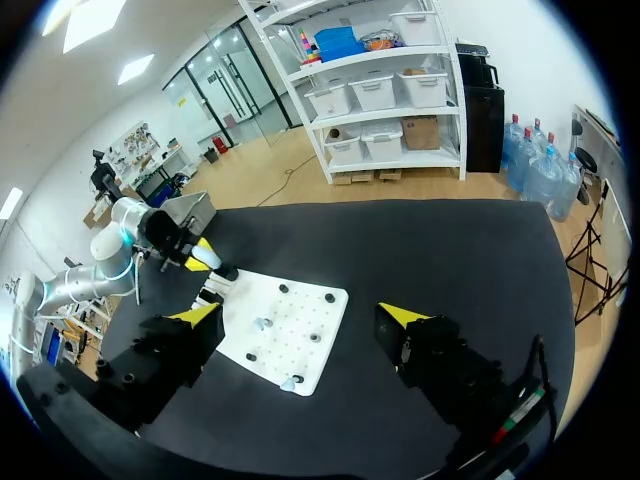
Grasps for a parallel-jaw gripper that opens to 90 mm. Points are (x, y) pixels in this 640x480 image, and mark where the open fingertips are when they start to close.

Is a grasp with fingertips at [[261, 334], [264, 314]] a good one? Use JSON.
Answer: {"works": true}

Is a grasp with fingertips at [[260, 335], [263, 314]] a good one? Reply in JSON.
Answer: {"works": true}

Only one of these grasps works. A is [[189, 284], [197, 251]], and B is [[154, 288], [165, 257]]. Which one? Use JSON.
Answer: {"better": "A", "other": "misses"}

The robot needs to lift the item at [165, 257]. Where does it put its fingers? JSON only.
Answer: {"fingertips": [[185, 274], [215, 245]]}

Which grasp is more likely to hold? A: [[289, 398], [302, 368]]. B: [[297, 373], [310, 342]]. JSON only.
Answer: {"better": "A", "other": "misses"}

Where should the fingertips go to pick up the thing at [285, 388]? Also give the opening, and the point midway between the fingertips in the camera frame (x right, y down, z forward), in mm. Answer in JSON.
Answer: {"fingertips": [[285, 378], [309, 389]], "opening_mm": 35, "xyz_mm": [-12, 185, 212]}

